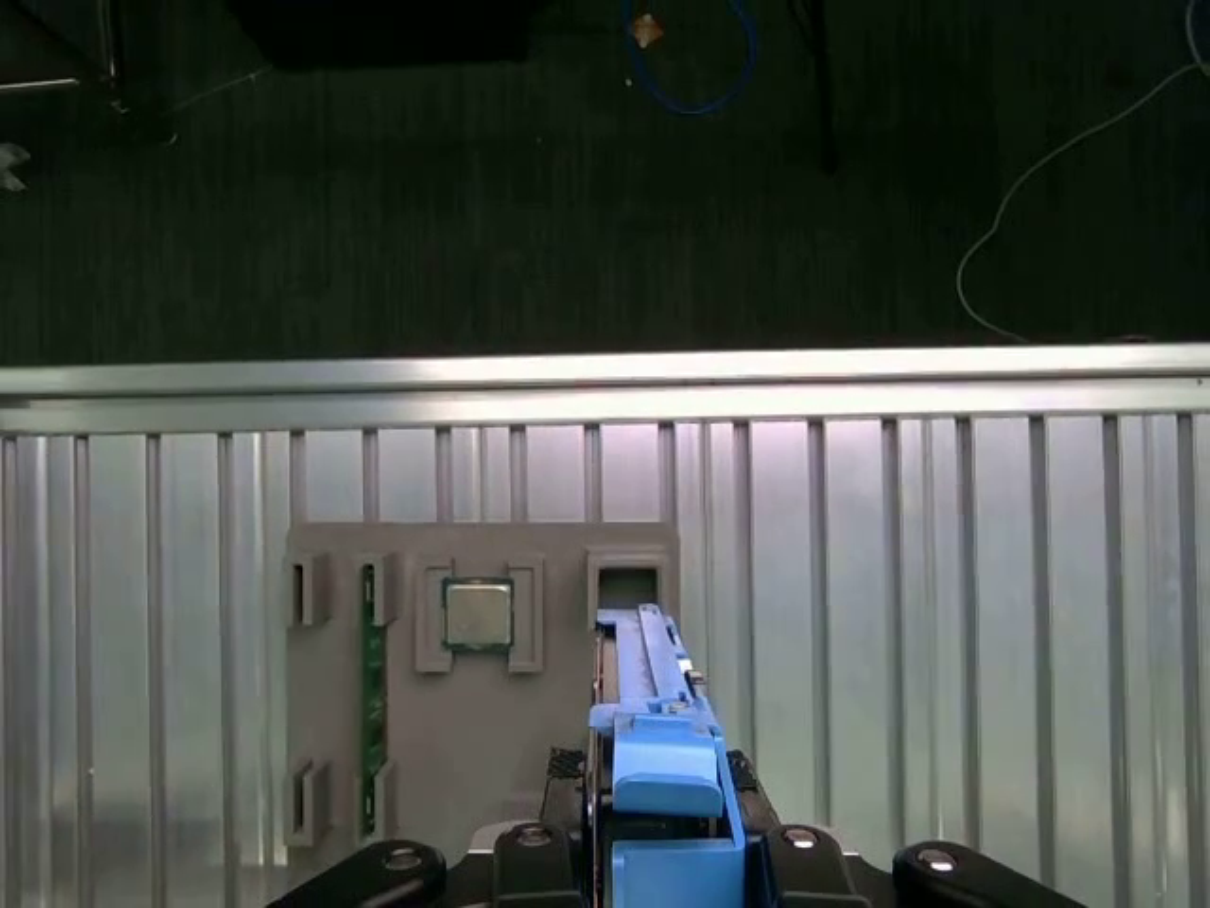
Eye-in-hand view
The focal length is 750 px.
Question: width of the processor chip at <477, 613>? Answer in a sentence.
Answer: I'd put it at 1.4 inches.

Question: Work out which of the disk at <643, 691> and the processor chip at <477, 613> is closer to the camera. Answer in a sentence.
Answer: Pretty sure it's the disk.

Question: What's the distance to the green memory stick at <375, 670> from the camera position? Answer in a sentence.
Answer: The depth is 14.8 inches.

